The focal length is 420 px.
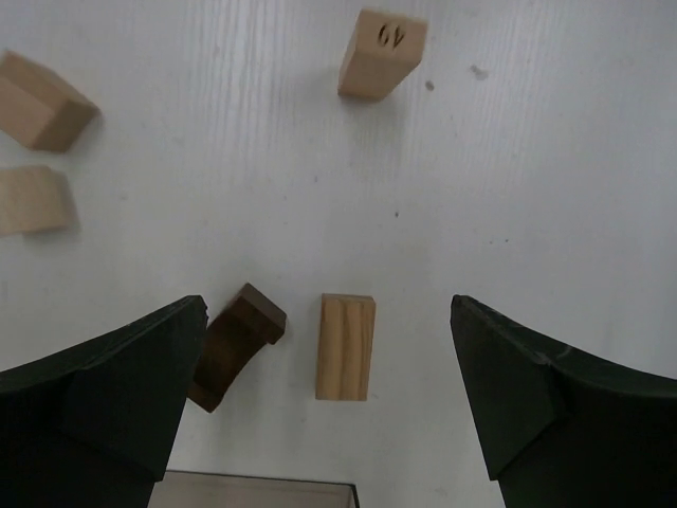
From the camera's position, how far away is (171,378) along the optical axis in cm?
12.3

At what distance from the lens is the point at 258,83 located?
8.39 inches

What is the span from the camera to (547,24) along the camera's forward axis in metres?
0.221

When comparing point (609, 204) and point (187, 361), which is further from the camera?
point (609, 204)

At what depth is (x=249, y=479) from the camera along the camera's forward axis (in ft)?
0.832

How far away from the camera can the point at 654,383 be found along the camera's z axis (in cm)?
7.0

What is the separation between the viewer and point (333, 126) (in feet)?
0.724

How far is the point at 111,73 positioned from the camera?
0.675ft

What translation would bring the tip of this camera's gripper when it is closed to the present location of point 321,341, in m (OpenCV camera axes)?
(-0.005, 0.029, 0.079)

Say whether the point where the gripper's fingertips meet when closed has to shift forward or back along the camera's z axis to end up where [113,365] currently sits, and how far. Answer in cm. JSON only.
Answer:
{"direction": "back", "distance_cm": 5.7}

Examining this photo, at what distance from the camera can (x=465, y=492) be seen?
272mm

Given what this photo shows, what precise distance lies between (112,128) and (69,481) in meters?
0.184

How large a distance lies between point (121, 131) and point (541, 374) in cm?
21.9

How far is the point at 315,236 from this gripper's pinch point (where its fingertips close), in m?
0.087

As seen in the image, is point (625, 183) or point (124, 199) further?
point (625, 183)

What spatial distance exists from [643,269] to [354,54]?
0.225 m

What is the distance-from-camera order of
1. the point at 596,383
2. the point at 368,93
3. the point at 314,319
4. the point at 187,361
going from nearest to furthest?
the point at 596,383 → the point at 187,361 → the point at 368,93 → the point at 314,319

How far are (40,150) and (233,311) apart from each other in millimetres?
116

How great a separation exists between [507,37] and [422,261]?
0.424ft

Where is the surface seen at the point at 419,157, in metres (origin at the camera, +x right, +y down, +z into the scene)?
(0.043, -0.057, 0.228)

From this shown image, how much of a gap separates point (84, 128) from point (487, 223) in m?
0.221

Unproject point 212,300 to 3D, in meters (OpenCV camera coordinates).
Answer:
(-0.073, 0.022, 0.232)

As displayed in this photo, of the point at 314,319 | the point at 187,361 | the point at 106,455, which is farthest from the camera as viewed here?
the point at 314,319

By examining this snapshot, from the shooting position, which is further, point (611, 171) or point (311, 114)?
point (611, 171)

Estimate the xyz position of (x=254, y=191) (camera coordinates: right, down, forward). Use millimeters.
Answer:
(-47, -37, 223)

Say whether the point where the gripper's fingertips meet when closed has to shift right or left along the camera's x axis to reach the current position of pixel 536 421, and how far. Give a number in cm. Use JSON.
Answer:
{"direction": "right", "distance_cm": 4.7}

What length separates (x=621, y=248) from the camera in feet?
0.818
